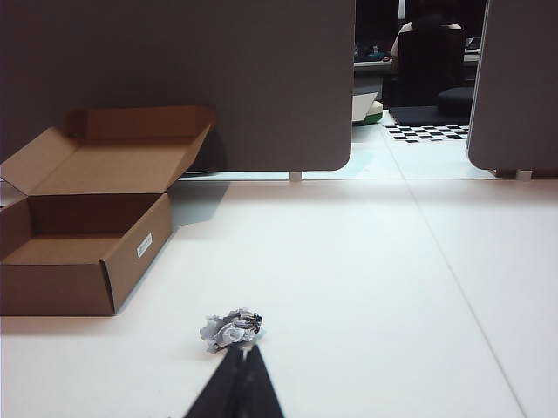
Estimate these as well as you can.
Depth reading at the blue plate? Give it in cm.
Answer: not in frame
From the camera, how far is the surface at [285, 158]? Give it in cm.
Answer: 73.5
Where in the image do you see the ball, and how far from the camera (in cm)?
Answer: [232, 327], 34.6 cm
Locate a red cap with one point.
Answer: can't see any red cap
